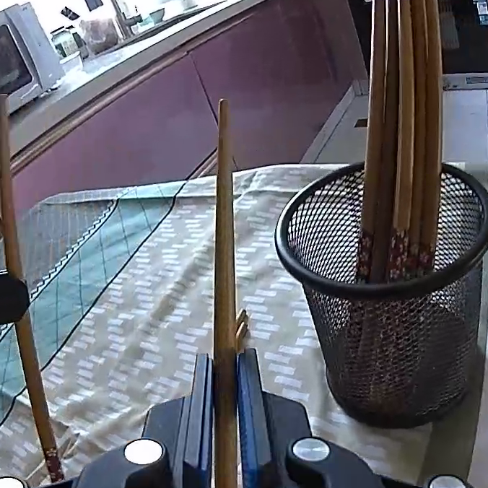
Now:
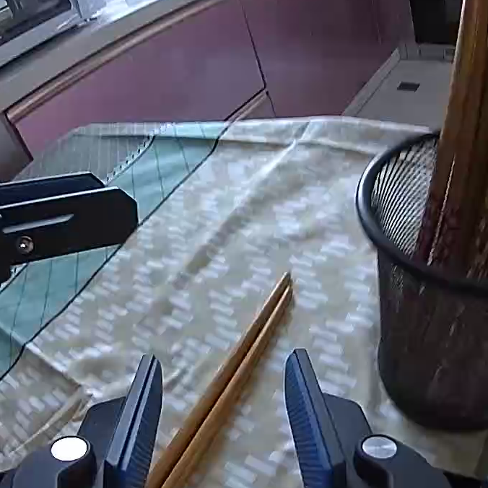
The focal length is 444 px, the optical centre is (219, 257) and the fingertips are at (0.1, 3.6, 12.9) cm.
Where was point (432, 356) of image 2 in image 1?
[366, 364]
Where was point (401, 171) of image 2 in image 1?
[317, 206]
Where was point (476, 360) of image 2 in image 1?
[407, 362]
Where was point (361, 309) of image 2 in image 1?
[308, 333]
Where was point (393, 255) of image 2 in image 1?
[312, 280]
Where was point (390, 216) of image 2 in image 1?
[311, 248]
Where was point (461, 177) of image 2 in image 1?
[370, 201]
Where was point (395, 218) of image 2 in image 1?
[317, 249]
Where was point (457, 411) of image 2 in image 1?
[399, 409]
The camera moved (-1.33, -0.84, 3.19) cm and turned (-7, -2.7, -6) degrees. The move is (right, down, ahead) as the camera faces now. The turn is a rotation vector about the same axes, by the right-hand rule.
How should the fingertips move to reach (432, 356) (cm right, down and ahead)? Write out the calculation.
In image 1: (366, 364)
Lens distortion: too large to triangulate
Depth by eye ≈ 14.1 cm
Right of the camera ≈ 7.5 cm
Down from the camera ≈ 3.5 cm
From the fingertips = (right, down, depth) − fingertips = (7.5, 3.5, 14.1) − (0.1, 3.6, 12.9) = (7.4, -0.1, 1.2) cm
Would closing now pinch that exact spot? no
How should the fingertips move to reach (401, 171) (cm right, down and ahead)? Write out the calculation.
In image 1: (317, 206)
Lens distortion: too large to triangulate
Depth by eye ≈ 16.1 cm
Right of the camera ≈ 7.1 cm
Down from the camera ≈ -3.4 cm
From the fingertips = (right, down, depth) − fingertips = (7.1, -3.4, 16.1) − (0.1, 3.6, 12.9) = (7.0, -7.0, 3.2) cm
Would closing now pinch that exact spot? no
